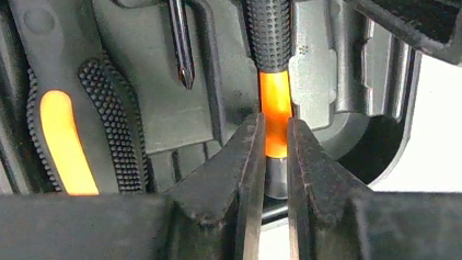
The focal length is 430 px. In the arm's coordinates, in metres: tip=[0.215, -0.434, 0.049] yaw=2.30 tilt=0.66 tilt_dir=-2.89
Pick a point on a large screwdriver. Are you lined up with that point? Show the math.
Large screwdriver: at (85, 128)
Where the gripper would land if it went straight down: (274, 124)
Error right in the image ≈ -0.060 m
Error up in the image ≈ 0.008 m
Image right, in the arm's axes = (cos(yaw), sin(yaw)) = (cos(2.30), sin(2.30)) = (-0.666, 0.746)
Image up, in the arm's axes = (-sin(yaw), cos(yaw)) = (-0.746, -0.666)
Move = error right · image right + error up · image up = -0.060 · (-0.666, 0.746) + 0.008 · (-0.746, -0.666) = (0.034, -0.050) m
Goal = tip + move = (0.215, -0.434) + (0.034, -0.050) = (0.249, -0.484) m
Length of the move = √(0.034² + (-0.050)²) = 0.060 m
Lined up (within 0.02 m)? 0.060 ≥ 0.02, so no
